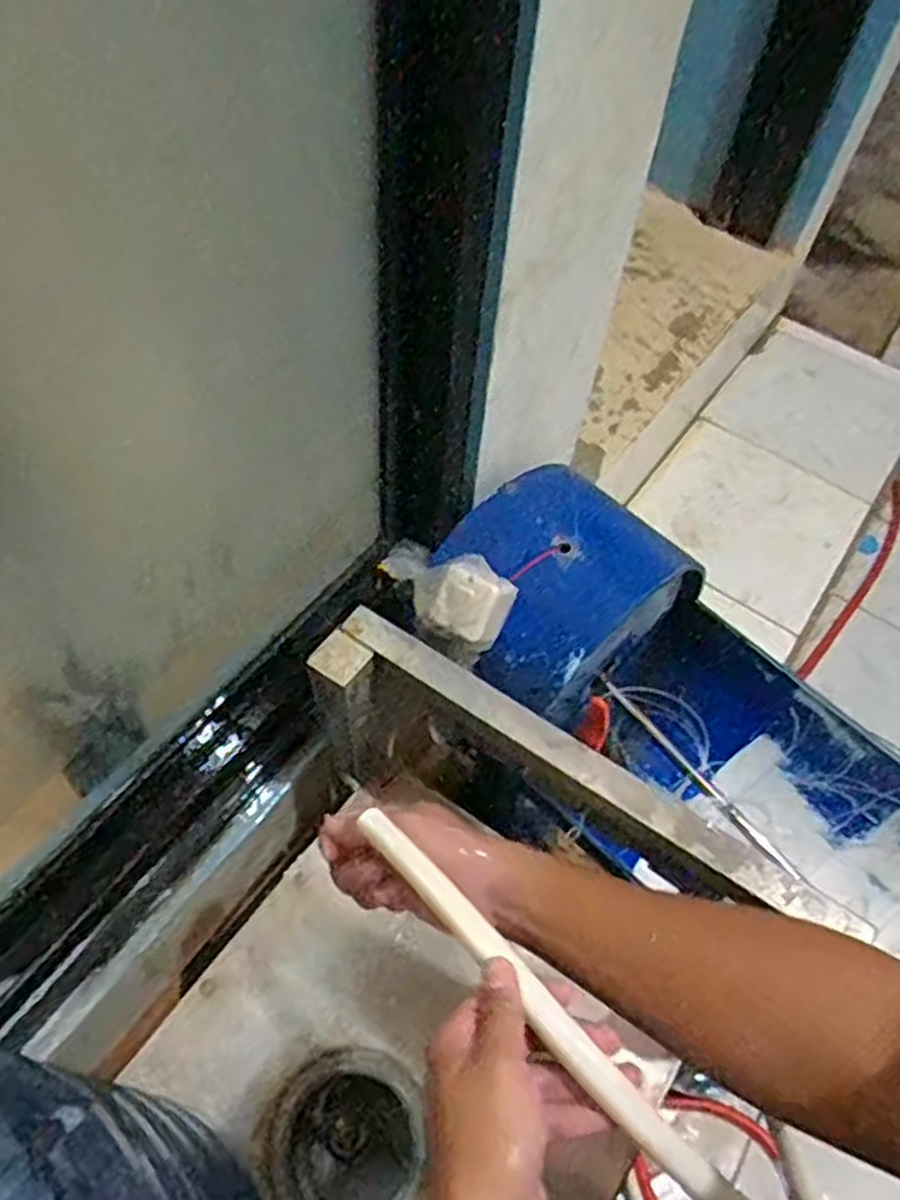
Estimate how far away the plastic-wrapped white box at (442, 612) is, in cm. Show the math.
Edges: (391, 549), (496, 640)
Real size: about 13.0 cm
Size in the image = sqrt((496 - 391)^2 + (640 - 549)^2) = 139 px
Focal length: about 830 px
Distance = focal length * real size / size in the image = 830 * 13.0 / 139 = 77.6 cm
